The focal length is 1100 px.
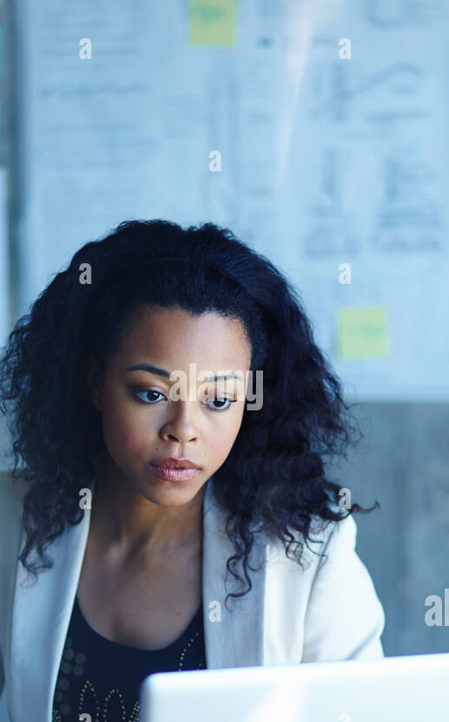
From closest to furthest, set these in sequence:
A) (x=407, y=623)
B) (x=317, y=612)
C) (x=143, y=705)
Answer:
1. (x=143, y=705)
2. (x=317, y=612)
3. (x=407, y=623)

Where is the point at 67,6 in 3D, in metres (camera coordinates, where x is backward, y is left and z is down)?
(-2.34, 0.33, -0.74)

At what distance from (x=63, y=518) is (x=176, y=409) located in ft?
0.86

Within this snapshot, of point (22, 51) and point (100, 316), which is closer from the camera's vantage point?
point (100, 316)

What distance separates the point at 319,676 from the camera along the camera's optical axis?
0.87 metres

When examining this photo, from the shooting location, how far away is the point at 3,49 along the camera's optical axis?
234cm

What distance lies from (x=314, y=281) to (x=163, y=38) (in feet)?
1.97

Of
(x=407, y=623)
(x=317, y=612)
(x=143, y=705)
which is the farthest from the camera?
(x=407, y=623)

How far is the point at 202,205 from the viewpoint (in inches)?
90.6

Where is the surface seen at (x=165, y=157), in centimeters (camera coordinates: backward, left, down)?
(-232, 12, -42)

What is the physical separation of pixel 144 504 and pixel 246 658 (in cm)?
29

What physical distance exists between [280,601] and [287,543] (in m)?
0.09

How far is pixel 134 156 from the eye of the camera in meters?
2.33

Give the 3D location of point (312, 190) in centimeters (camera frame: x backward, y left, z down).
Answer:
(-229, -18, -35)

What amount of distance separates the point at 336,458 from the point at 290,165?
612 millimetres

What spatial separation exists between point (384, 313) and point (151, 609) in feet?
3.14

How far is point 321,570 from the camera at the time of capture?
61.1 inches

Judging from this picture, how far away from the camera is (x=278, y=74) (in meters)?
2.30

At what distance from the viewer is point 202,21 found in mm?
2320

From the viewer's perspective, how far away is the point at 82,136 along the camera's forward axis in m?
2.34

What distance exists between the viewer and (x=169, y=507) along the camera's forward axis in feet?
5.34

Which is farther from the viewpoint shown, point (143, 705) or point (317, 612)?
point (317, 612)

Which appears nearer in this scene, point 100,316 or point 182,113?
point 100,316
